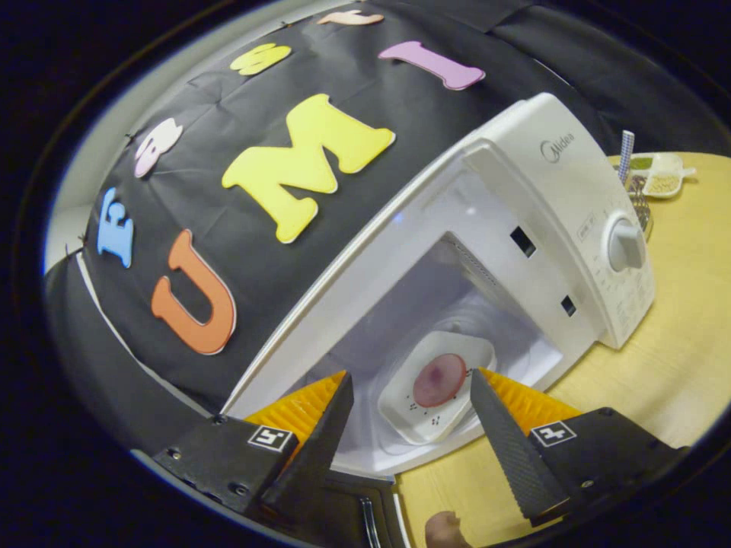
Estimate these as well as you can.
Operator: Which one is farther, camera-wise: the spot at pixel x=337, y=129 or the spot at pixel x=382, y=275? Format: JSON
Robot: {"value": "spot at pixel x=337, y=129"}
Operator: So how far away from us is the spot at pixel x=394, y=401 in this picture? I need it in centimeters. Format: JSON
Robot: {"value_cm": 28.7}
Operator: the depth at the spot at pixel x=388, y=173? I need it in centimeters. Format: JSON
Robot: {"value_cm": 47.3}
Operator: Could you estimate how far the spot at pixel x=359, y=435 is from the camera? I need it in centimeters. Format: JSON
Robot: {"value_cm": 26.1}
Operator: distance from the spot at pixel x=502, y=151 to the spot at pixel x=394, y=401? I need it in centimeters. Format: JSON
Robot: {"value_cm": 33.0}
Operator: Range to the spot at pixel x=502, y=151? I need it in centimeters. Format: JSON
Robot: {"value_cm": 9.1}
